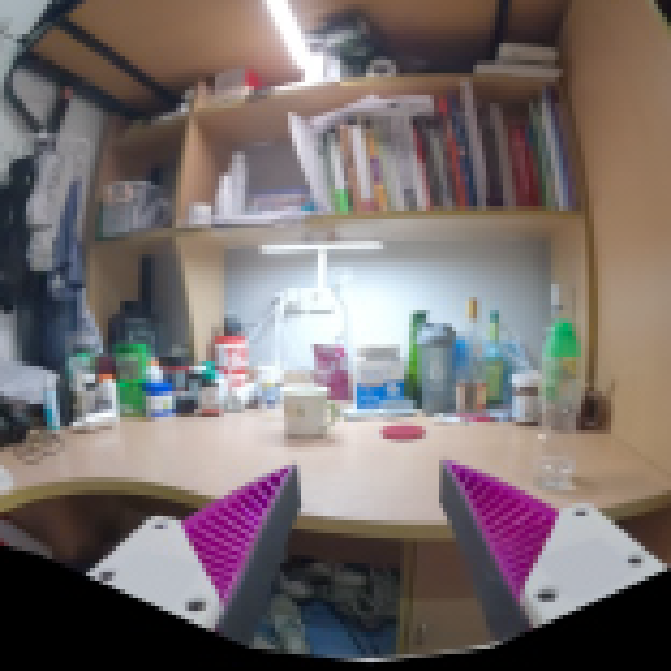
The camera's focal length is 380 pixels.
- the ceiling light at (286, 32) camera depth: 65.8 cm
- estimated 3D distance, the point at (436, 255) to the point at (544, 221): 40.6 cm
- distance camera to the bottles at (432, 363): 84.0 cm
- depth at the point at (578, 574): 6.1 cm
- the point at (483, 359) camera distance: 82.7 cm
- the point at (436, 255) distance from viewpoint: 110.2 cm
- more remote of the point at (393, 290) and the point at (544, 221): The point at (393, 290)
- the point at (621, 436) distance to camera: 53.6 cm
